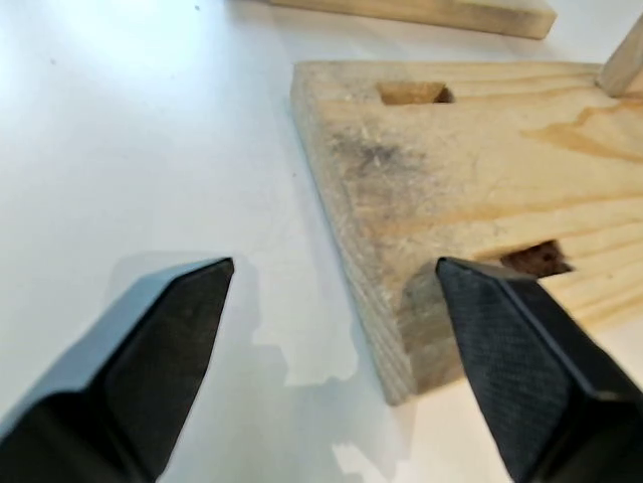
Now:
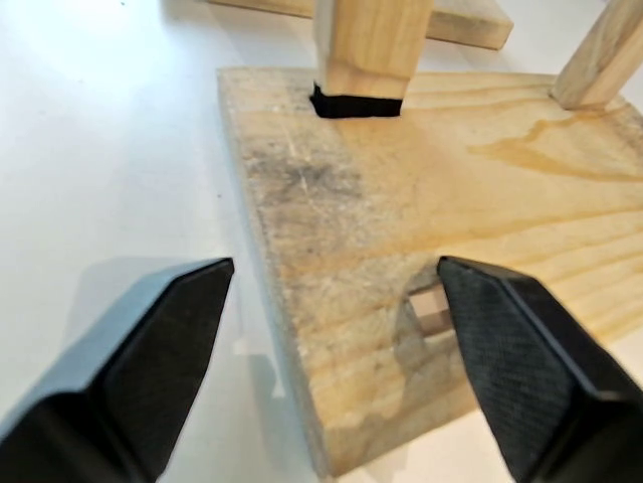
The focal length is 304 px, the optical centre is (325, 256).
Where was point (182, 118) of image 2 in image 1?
[256, 109]
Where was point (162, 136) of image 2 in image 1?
[241, 125]
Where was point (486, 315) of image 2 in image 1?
on the gripper
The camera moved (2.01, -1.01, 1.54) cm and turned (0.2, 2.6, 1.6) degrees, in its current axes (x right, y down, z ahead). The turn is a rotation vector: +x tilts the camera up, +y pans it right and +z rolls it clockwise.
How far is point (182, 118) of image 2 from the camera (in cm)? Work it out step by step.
Same point in image 1: (256, 109)
Lens distortion: small
Without the rotation = (256, 109) rotated by (-0.2, -2.6, -1.6) degrees = (237, 111)
Disparity in x = 237 - 182 = 55 px
Pixels from centre = 237 - 325 = -88 px
Depth = (focal length · move right - pixels from centre · move ahead) / disparity = (304 · 2.01 - (-88) · 1.54) / 55 = (611.04 - (-135.52)) / 55 = 746.56 / 55 = 13.6 cm
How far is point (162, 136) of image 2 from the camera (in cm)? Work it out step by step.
Same point in image 1: (241, 125)
Lens distortion: small
Without the rotation = (241, 125) rotated by (-0.2, -2.6, -1.6) degrees = (222, 127)
Disparity in x = 222 - 162 = 60 px
Pixels from centre = 222 - 325 = -103 px
Depth = (focal length · move right - pixels from centre · move ahead) / disparity = (304 · 2.01 - (-103) · 1.54) / 60 = (611.04 - (-158.62)) / 60 = 769.66 / 60 = 12.8 cm
